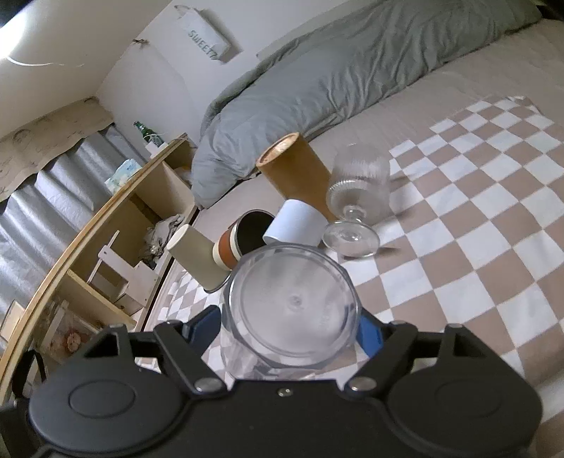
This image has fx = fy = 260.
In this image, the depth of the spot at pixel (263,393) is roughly 2 in.
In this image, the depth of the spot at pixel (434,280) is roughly 8 in.
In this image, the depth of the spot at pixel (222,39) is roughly 36 in.
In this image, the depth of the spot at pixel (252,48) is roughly 40 in.
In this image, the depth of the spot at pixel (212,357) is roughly 12 in.
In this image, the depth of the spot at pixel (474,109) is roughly 12 in.
